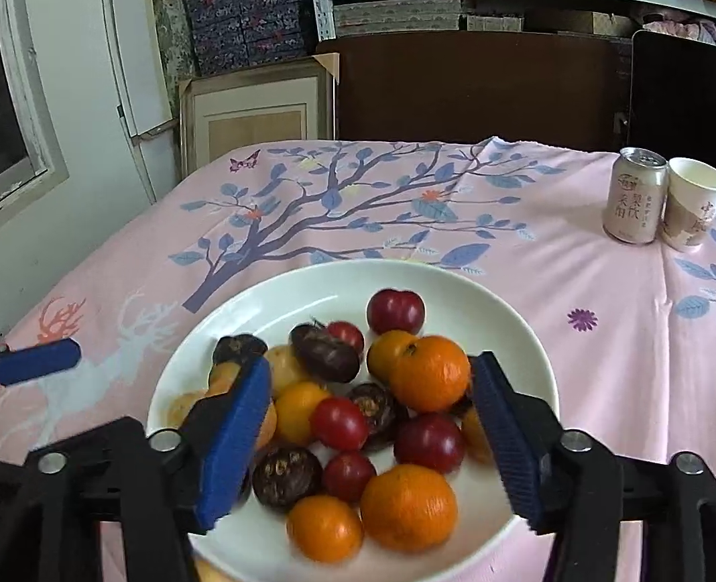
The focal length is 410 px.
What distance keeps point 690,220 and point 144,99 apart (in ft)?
5.246

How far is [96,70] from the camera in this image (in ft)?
3.414

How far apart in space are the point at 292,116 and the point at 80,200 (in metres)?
0.777

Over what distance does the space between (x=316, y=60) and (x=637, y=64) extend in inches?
36.43

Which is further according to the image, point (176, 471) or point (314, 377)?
point (314, 377)

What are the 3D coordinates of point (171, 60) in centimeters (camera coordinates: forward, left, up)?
(129.9, 73.4, 87.0)

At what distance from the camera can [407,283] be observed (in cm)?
32.4

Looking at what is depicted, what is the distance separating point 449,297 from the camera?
304mm

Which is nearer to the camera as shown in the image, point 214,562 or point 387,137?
point 214,562

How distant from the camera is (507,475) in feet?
0.284

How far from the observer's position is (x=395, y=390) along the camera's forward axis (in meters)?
0.225

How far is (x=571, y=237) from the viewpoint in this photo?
0.388 metres

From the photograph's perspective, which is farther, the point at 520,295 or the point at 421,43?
the point at 421,43

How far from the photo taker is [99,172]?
46.47 inches

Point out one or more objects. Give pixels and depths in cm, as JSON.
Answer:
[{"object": "orange", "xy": [430, 373], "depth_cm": 21.0}, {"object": "plate", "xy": [519, 335], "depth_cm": 25.7}]

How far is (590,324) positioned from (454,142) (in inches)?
37.76

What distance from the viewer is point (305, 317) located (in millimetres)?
327

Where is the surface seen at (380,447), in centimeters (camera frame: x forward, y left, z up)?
(23.2, -1.3, -9.3)
